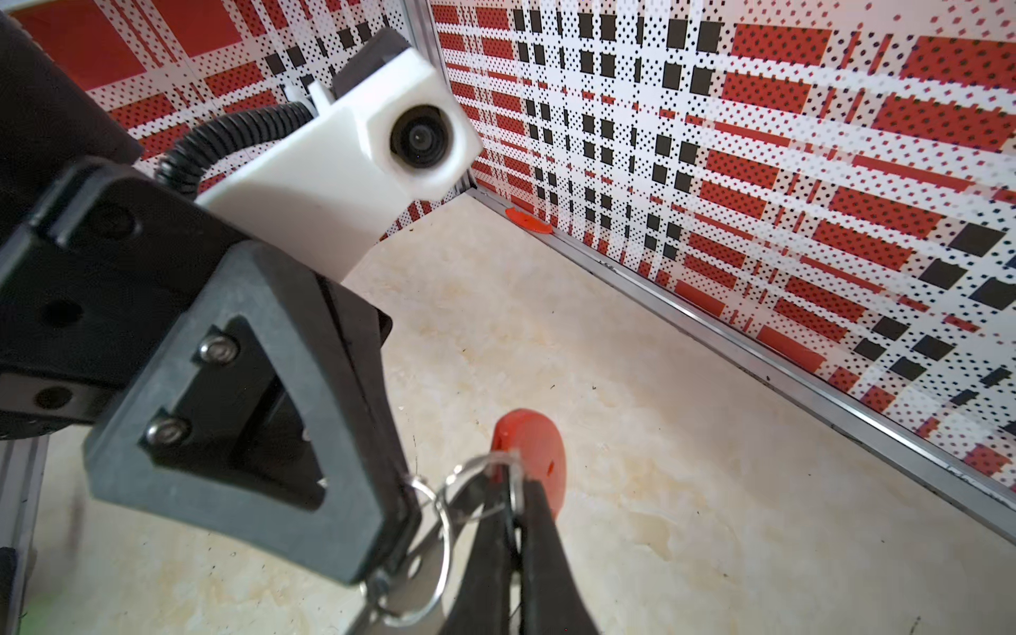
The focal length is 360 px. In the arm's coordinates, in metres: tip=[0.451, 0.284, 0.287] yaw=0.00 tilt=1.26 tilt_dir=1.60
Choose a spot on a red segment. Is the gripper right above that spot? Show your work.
Red segment: pixel (791, 45)
Spot straight below the gripper: (509, 513)
Offset right in the picture ≈ 0.224 m
Offset up in the picture ≈ 0.295 m
Picture right, in the arm's axes = (cos(yaw), sin(yaw)) = (cos(0.00), sin(0.00)) = (1.000, 0.000)
Picture up, in the arm's axes = (-sin(yaw), cos(yaw)) = (0.000, 1.000)
Move = offset right · picture right + offset up · picture up = 0.224 · (1.000, 0.000) + 0.295 · (0.000, 1.000) = (0.224, 0.295) m
New position = tip + move = (0.451, 0.284) + (0.224, 0.295) = (0.675, 0.579) m
Length of the move = √(0.224² + 0.295²) = 0.370 m
Lined up (within 0.02 m)? 0.370 ≥ 0.02, so no
